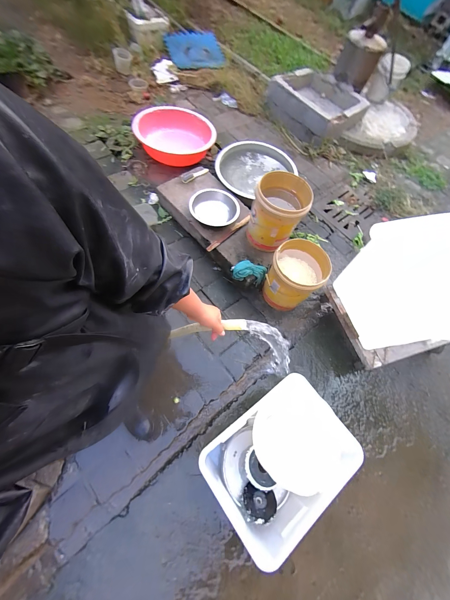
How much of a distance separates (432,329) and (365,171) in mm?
1556

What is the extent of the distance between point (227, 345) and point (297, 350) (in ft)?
1.25

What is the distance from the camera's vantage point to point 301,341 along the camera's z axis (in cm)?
131.9

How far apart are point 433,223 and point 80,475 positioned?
1849 millimetres

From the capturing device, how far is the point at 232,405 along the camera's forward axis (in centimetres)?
116.6

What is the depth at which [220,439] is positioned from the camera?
0.90 m

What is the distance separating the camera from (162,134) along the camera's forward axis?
1756 millimetres

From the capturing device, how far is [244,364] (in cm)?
124.6

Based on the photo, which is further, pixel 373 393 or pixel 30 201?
pixel 373 393

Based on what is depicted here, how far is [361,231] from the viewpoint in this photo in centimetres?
170.1

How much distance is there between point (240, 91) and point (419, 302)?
222.7cm

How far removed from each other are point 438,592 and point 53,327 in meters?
1.56

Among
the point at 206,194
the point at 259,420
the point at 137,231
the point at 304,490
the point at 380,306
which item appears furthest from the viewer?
the point at 206,194

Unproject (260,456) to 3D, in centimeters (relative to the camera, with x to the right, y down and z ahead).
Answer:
(13.9, 61.0, 93.0)

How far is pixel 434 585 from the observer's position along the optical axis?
0.89 m

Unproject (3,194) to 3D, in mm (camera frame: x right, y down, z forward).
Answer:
(-138, -66, 149)

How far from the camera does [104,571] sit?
873 millimetres

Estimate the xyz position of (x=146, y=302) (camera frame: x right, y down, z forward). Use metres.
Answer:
(-0.134, 0.005, 0.405)

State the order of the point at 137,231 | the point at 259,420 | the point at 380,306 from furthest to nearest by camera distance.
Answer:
the point at 380,306, the point at 259,420, the point at 137,231

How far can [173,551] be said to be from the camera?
0.91 meters

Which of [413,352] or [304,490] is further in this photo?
[413,352]

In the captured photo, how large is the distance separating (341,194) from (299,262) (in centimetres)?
98.0

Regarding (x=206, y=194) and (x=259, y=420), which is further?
(x=206, y=194)
